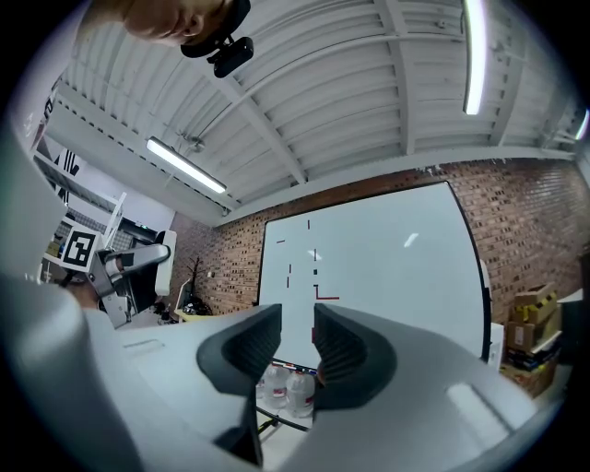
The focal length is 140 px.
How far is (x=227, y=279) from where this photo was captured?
7.004 ft

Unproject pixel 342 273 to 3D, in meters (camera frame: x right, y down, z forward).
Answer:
(0.230, 0.183, 0.639)

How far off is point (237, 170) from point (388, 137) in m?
2.245

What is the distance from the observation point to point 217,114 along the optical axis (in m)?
1.185

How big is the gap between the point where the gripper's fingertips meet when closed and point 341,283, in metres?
0.592

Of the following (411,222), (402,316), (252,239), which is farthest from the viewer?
(252,239)

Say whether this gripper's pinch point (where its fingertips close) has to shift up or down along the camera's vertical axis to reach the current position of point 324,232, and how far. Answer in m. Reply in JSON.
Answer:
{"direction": "up", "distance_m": 0.068}

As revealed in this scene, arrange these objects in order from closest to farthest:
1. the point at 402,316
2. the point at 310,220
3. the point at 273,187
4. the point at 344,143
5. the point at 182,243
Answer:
the point at 402,316, the point at 310,220, the point at 344,143, the point at 273,187, the point at 182,243

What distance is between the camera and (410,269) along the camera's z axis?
0.492 m

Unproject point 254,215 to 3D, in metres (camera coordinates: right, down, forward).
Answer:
(-0.691, -0.350, 2.344)

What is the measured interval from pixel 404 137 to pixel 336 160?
3.159ft

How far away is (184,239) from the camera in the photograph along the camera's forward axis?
12.701 feet

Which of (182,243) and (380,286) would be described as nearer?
(380,286)

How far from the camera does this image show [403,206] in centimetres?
59.5

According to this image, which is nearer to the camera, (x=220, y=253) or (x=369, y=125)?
(x=369, y=125)

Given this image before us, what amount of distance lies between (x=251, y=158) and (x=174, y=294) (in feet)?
13.783

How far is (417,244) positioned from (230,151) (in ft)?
7.396

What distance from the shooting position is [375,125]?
1271mm

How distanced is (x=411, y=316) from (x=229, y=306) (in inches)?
88.83

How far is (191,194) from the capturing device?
2335mm

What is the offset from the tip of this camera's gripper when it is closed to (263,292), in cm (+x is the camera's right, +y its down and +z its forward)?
(-19.0, 30.5, 71.4)

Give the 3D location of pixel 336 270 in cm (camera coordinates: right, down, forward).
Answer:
(20.3, 17.3, 66.0)

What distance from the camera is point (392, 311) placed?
1.549ft

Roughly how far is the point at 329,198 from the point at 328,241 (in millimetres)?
1118

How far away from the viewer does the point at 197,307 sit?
1889 mm

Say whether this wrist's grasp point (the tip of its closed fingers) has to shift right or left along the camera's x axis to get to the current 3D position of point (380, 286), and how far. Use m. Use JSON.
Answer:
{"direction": "right", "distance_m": 0.382}
